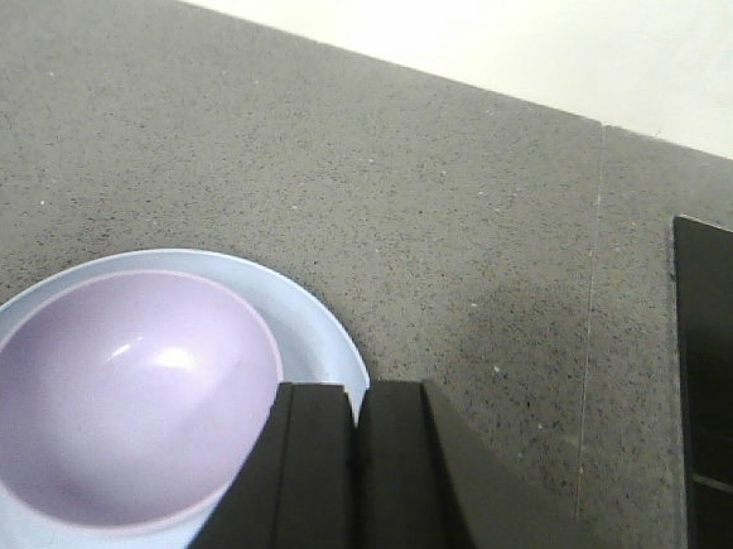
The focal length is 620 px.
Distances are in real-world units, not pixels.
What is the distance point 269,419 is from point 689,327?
39.9 centimetres

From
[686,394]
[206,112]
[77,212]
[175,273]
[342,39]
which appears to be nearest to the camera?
[175,273]

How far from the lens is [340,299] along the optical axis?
403 millimetres

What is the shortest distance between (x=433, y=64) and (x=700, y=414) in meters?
0.364

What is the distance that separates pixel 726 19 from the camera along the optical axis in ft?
1.574

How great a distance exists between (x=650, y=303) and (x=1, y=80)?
520 mm

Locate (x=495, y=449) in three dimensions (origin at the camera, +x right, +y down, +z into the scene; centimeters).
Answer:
(7.2, 9.8, 35.5)

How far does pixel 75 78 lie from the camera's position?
509mm

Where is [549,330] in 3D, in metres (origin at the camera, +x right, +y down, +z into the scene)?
(0.120, 0.036, 0.413)

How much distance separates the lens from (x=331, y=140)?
503 mm

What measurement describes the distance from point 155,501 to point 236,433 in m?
0.048

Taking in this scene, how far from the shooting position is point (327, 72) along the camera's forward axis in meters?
0.562

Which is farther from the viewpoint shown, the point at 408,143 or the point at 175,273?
the point at 408,143

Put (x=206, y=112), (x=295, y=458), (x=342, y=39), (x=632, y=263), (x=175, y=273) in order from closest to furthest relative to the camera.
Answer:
(x=295, y=458)
(x=175, y=273)
(x=632, y=263)
(x=206, y=112)
(x=342, y=39)

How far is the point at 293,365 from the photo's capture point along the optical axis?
0.353m

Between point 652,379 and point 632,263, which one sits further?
point 632,263

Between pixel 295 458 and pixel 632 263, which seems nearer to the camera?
pixel 295 458

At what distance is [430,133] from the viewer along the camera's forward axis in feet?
1.729

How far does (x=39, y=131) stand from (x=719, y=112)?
545 millimetres

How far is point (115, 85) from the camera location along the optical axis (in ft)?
1.674

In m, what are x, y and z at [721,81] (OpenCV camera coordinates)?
(0.288, -0.157, 0.515)

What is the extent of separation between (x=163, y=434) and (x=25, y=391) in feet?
0.221

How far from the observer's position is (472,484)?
0.082 metres
